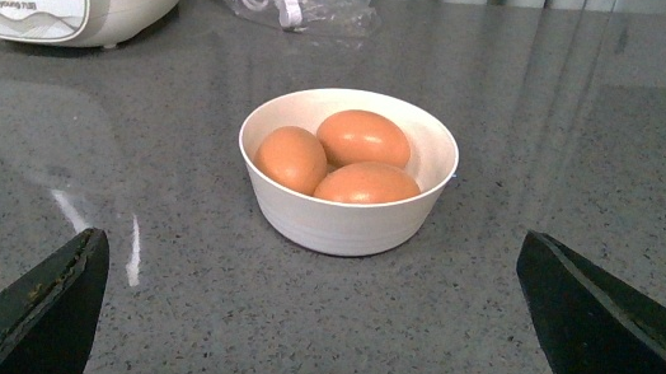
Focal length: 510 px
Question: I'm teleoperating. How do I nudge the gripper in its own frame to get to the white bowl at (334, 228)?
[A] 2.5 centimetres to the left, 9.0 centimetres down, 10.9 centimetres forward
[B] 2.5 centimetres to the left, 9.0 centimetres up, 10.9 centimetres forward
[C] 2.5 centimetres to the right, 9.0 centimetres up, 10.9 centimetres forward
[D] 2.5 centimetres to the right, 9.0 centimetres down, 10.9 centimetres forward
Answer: [D] 2.5 centimetres to the right, 9.0 centimetres down, 10.9 centimetres forward

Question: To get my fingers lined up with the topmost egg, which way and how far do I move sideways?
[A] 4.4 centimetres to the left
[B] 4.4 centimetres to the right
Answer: [B] 4.4 centimetres to the right

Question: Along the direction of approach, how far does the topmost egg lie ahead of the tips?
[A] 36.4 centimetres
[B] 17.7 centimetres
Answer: [B] 17.7 centimetres

